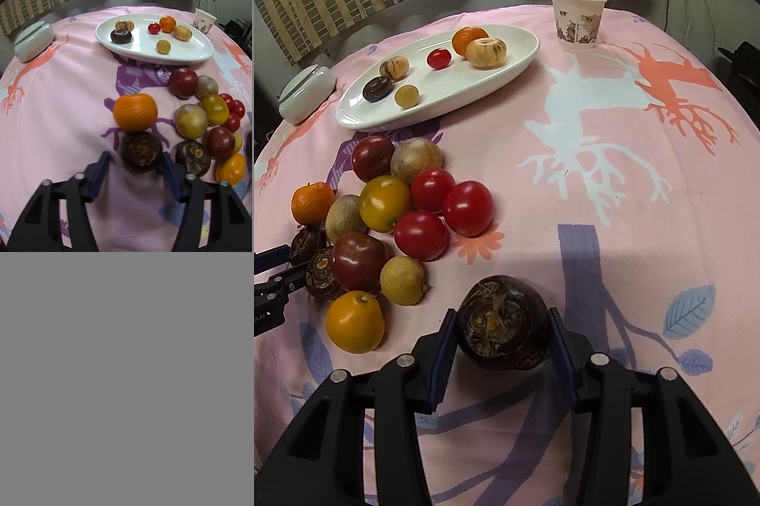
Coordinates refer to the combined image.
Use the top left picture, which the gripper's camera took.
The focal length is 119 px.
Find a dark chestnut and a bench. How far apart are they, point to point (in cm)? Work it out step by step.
Dark chestnut: at (142, 152), depth ≈ 10.3 cm
Bench: at (57, 116), depth ≈ 13.8 cm
Gap in the image plane ≈ 11.7 cm
Depth gap = 13.8 − 10.3 = 3.5 cm
Straight-line distance = √(gap in the image plane² + depth gap²) = √(11.7² + 3.5²) = 12.2 cm
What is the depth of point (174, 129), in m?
0.14
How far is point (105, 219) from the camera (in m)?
0.09
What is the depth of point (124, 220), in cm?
9.6
